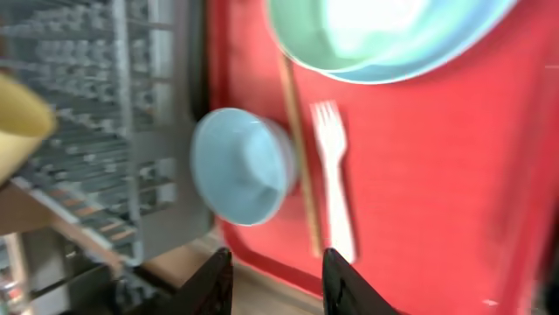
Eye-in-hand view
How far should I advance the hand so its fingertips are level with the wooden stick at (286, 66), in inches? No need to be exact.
Approx. 9 in.
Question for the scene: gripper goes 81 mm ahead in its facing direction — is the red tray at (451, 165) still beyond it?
Yes.
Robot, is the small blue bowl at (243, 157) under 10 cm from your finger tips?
No.
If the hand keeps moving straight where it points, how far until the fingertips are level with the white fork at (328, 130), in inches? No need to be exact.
Approx. 7 in.
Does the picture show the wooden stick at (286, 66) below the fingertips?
No.
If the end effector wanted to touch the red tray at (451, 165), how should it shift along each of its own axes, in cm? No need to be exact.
Right by 13 cm, then down by 3 cm, then forward by 13 cm.
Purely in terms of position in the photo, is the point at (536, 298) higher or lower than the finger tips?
Lower.
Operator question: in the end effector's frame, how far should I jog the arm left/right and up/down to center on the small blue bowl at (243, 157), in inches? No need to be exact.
Left by 2 in, then down by 3 in.
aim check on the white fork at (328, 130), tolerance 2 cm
No.
